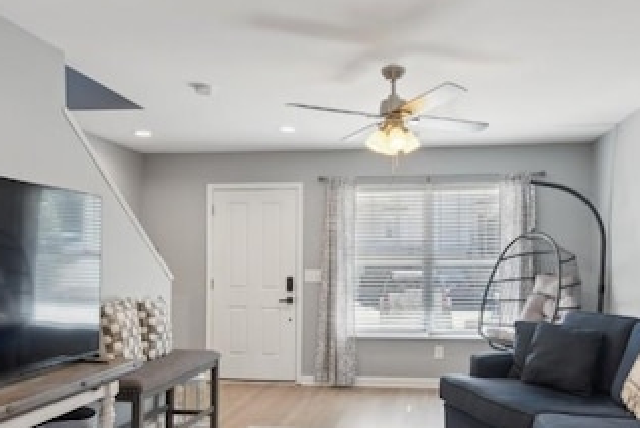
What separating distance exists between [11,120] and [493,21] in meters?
2.48

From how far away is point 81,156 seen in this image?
3.74 m

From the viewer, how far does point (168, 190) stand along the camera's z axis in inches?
262

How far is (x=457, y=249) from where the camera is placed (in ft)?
19.6

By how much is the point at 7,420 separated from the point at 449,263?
4487mm

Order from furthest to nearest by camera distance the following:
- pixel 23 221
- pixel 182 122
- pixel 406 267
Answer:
1. pixel 406 267
2. pixel 182 122
3. pixel 23 221

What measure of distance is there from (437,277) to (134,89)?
3.40 m

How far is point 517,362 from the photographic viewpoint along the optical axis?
402 centimetres

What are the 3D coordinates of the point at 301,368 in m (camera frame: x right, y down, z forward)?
(-0.18, 1.64, 6.23)

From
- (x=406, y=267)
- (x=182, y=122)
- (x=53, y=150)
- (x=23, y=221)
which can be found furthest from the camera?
(x=406, y=267)

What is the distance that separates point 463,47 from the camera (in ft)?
10.7

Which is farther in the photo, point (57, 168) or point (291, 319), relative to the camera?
point (291, 319)

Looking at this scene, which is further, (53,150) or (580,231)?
(580,231)

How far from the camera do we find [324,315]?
6087 millimetres

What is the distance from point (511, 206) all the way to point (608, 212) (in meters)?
0.92

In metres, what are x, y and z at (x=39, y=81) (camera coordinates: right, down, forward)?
(-1.51, -0.71, 3.38)

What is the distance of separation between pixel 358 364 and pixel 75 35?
413 centimetres

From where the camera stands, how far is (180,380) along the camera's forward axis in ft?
12.6

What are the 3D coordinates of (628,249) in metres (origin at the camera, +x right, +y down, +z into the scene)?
(2.56, 0.30, 4.74)

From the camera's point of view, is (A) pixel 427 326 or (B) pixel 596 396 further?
(A) pixel 427 326

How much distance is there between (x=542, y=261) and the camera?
5761 millimetres

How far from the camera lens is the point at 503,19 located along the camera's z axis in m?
2.87

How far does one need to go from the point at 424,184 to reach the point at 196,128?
2319 mm
